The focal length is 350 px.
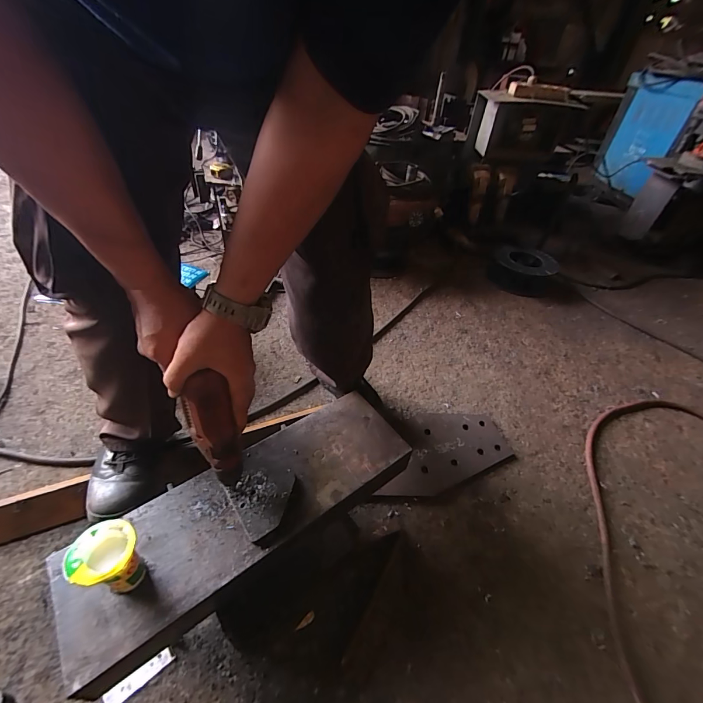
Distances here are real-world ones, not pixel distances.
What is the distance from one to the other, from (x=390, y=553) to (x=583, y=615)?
0.352 m

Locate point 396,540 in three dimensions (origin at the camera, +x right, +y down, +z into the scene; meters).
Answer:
(0.091, 0.386, 0.721)

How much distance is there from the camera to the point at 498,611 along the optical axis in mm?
638

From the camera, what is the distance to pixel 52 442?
82.3 centimetres

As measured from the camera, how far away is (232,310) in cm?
38.4

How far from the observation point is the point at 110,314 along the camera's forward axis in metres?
0.458

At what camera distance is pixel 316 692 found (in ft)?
1.804

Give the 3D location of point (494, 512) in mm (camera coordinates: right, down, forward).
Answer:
(314, 354, 776)

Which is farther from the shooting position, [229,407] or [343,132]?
[229,407]

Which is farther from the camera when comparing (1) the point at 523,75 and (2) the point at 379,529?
(1) the point at 523,75

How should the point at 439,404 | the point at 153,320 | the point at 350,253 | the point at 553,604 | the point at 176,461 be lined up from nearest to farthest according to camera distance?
the point at 153,320 → the point at 350,253 → the point at 553,604 → the point at 176,461 → the point at 439,404

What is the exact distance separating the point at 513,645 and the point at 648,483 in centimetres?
53.0

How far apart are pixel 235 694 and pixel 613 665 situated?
2.015ft

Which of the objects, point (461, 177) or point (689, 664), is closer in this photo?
point (689, 664)

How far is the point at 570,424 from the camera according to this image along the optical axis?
3.200ft

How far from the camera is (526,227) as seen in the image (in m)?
1.670

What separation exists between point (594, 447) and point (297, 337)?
829 millimetres

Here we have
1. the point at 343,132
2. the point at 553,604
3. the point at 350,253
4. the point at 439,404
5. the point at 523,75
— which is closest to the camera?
the point at 343,132

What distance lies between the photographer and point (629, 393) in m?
1.074

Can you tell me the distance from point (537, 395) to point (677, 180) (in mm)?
1528

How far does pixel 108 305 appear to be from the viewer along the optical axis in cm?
45.5

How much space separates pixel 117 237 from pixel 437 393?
2.849ft

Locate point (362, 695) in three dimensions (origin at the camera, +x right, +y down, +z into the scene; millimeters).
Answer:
(17, 534, 549)
